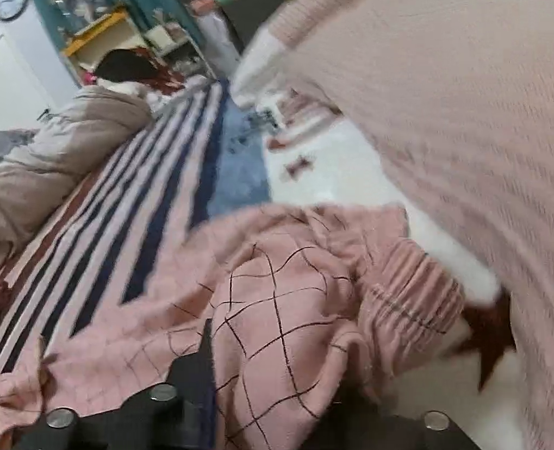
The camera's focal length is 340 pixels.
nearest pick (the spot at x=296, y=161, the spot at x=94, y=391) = spot at x=94, y=391
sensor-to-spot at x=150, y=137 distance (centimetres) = 88
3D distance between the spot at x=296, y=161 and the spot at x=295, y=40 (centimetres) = 36
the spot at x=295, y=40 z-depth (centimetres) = 56
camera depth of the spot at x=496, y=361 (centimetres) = 11
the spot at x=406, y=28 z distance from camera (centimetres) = 29
